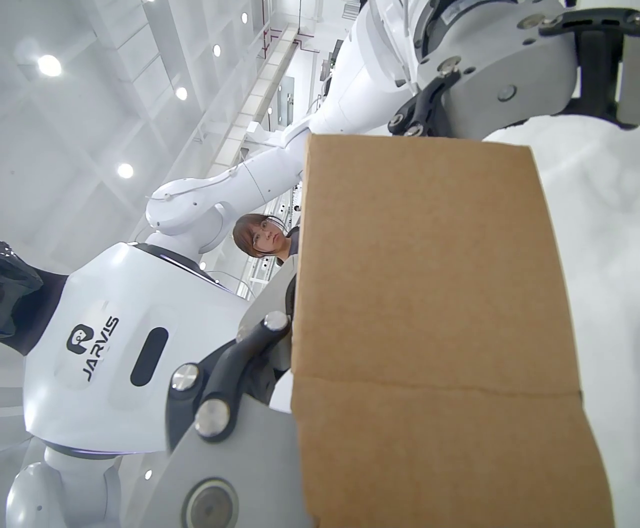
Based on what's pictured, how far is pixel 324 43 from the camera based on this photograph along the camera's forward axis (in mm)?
5693

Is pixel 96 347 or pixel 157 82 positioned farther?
pixel 157 82

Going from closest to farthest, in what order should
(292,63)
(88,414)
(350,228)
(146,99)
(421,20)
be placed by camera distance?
1. (350,228)
2. (421,20)
3. (88,414)
4. (146,99)
5. (292,63)

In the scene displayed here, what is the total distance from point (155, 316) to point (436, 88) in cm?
35.7

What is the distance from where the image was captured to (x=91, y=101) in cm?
333.3

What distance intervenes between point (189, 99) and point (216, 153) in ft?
3.884

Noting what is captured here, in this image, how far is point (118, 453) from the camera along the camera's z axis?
26.2 centimetres

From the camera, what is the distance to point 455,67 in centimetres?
10.7

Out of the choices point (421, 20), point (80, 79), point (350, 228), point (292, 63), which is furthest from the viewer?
point (292, 63)

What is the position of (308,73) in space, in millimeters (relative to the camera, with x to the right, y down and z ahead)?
(-104, -4300, 5722)

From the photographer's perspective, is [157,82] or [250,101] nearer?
[157,82]

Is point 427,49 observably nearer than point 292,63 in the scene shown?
Yes

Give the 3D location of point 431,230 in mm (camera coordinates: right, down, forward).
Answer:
(35, -5, 69)

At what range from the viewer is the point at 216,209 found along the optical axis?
0.426m

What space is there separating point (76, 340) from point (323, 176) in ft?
1.151

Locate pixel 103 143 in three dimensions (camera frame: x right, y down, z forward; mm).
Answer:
(-3351, -1684, 3625)

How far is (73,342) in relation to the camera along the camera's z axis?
0.826 feet

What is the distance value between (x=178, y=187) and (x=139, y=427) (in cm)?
35.5

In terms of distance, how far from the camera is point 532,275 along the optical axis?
0.200 ft

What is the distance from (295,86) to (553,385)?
7044mm

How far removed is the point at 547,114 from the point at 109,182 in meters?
5.077

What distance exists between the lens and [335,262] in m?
0.064

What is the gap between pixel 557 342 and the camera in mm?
53
